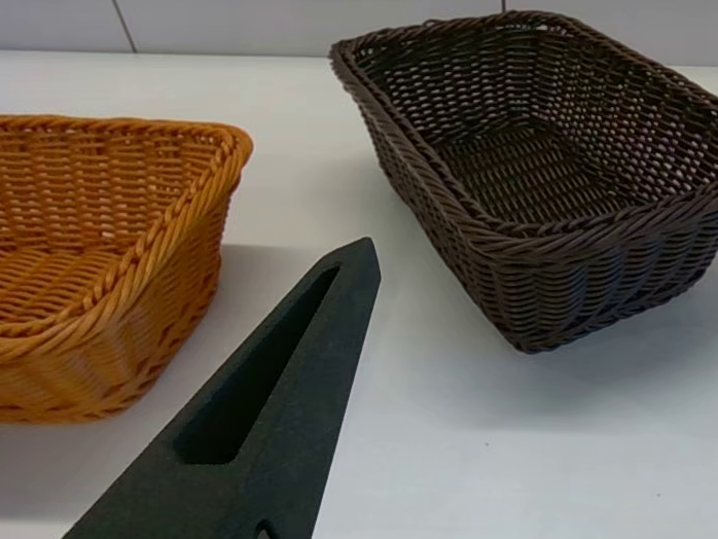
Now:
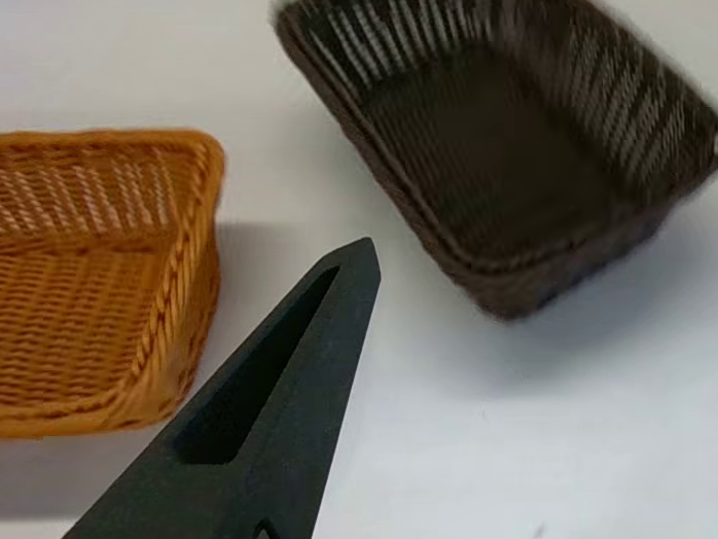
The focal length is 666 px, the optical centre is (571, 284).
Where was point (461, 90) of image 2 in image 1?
[502, 155]
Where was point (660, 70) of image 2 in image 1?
[708, 100]
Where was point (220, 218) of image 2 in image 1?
[231, 232]
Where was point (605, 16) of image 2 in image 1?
[654, 68]
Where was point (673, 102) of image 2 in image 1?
out of view
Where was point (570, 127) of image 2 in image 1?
[611, 187]
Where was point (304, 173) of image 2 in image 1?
[330, 210]
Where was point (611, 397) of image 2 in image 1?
[645, 434]
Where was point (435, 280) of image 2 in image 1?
[450, 306]
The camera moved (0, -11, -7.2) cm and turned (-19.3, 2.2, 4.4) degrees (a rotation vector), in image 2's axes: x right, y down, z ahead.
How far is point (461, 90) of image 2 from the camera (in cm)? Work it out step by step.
Match in image 1: (502, 155)
Lens distortion: small
Corrected for the turn = (502, 155) rotated by (19.3, -2.2, -4.4) degrees = (444, -98)
Shift in y = -98 - 90 = -188 px
Pixels from centre = -98 - 284 = -382 px
Depth = (focal length * move down - pixels from centre * move ahead) / shift = (666 * (-11) - (-382) * (-7.2)) / (-188) = (-7326 - 2750.4) / (-188) = -10076.4 / (-188) = 53.6 cm
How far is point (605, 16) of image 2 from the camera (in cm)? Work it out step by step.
Match in image 1: (654, 68)
Lens distortion: small
Corrected for the turn = (654, 68) rotated by (19.3, -2.2, -4.4) degrees = (612, -227)
Shift in y = -227 - 16 = -243 px
Pixels from centre = -227 - 284 = -511 px
Depth = (focal length * move down - pixels from centre * move ahead) / shift = (666 * (-11) - (-511) * (-7.2)) / (-243) = (-7326 - 3679.2) / (-243) = -11005.2 / (-243) = 45.3 cm
